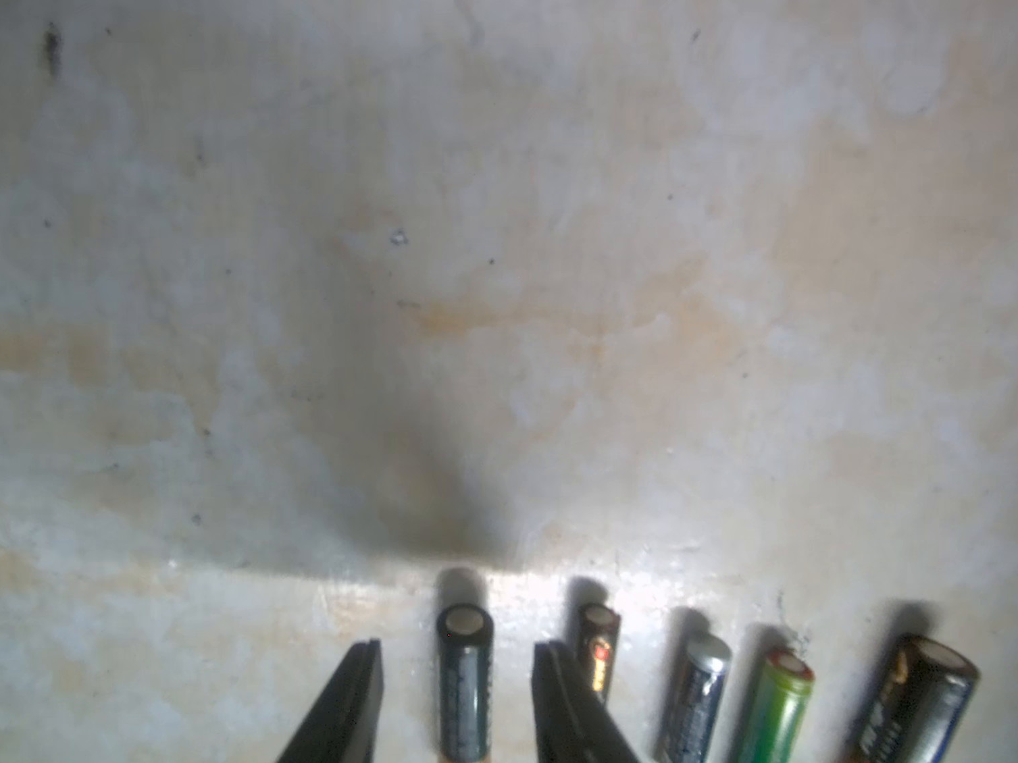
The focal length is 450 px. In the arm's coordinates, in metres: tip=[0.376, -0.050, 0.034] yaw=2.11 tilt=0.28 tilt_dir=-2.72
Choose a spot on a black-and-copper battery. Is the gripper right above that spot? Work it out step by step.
Black-and-copper battery: pixel (463, 701)
Going straight down, the gripper lands at: (467, 639)
Offset right in the image ≈ -0.001 m
Offset up in the image ≈ -0.015 m
Image right, in the arm's axes = (cos(yaw), sin(yaw)) = (cos(2.11), sin(2.11)) = (-0.513, 0.858)
Image up, in the arm's axes = (-sin(yaw), cos(yaw)) = (-0.858, -0.513)
Move = offset right · image right + offset up · image up = -0.001 · (-0.513, 0.858) + (-0.015) · (-0.858, -0.513) = (0.013, 0.007) m
Target = tip + move = (0.376, -0.050) + (0.013, 0.007) = (0.389, -0.043) m
Distance to move = √(0.013² + 0.007²) = 0.015 m
Lined up (within 0.02 m)? 0.015 < 0.02, so yes
